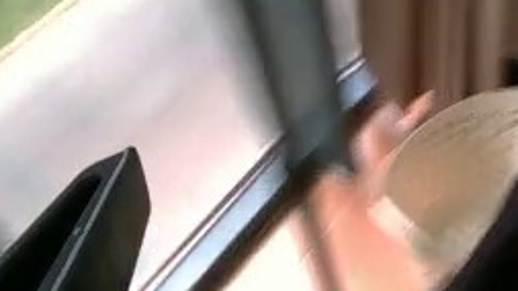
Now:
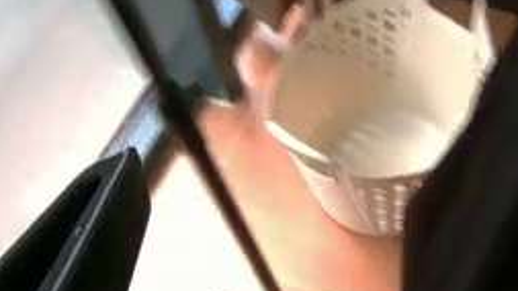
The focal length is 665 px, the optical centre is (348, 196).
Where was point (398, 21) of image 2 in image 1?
out of view
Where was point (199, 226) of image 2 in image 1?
[294, 287]
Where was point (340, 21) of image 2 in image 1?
[465, 113]
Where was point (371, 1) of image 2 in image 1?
[498, 99]
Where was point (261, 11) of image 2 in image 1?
[389, 92]
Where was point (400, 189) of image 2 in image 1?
hidden
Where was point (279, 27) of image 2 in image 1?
[404, 111]
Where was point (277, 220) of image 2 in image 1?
out of view
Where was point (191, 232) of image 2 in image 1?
out of view
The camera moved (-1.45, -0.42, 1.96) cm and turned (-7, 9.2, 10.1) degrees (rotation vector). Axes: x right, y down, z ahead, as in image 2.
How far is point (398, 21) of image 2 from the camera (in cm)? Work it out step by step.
In image 1: out of view, so can't triangulate
Depth ≈ 127.0 cm
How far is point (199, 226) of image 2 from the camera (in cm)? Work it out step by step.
In image 1: (294, 287)
Lens distortion: small
With the camera's turn undone = (294, 287) rotated by (7, -9.2, -10.1) degrees = (196, 224)
Parallax in x = 196 - 199 = -3 px, too small to triangulate
Depth ≈ 140.6 cm
